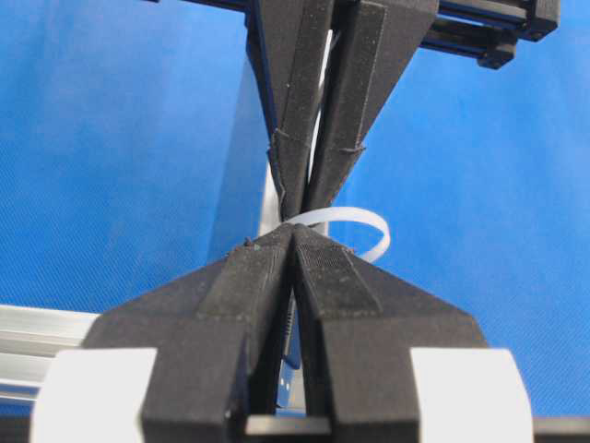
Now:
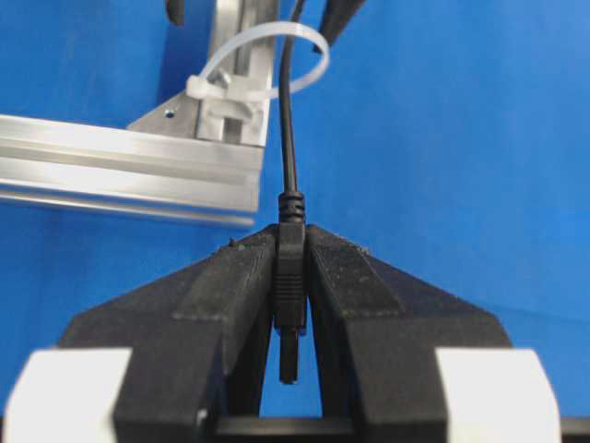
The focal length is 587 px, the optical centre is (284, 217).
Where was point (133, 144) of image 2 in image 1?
hidden
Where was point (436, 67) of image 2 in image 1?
[508, 233]
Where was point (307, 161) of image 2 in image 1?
hidden
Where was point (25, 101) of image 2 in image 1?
[63, 290]
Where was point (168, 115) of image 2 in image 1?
hidden
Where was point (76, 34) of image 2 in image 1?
[121, 219]
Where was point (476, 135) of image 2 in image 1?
[565, 306]
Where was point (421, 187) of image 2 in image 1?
hidden
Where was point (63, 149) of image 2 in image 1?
hidden
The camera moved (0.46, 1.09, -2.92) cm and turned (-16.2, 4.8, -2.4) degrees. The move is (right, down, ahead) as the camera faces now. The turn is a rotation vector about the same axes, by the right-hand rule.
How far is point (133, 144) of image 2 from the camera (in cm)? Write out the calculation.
Match in image 1: hidden, so can't triangulate
Estimated depth: about 23.8 cm
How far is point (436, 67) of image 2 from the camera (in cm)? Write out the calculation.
Match in image 1: (508, 233)
Lens distortion: small
With the camera's turn undone = (508, 233) rotated by (16.2, -4.8, 2.4) degrees = (462, 74)
Parallax in x = 462 - 436 = 26 px
Pixels from centre = 462 - 284 = 178 px
Depth = (focal length * move right - pixels from centre * move ahead) / parallax = (587 * 0.46 - 178 * (-2.92)) / 26 = (270.02 - (-519.76)) / 26 = 789.78 / 26 = 30.4 cm
